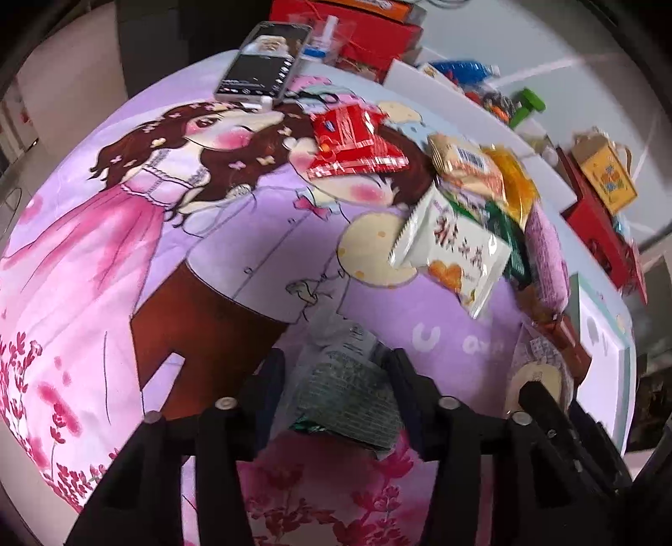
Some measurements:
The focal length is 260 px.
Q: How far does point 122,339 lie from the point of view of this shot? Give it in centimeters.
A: 12
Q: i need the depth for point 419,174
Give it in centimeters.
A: 22
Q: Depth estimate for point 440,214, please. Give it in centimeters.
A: 16
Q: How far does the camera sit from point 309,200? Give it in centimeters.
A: 17
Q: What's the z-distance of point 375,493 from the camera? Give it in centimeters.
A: 12
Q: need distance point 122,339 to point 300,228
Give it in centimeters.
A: 14
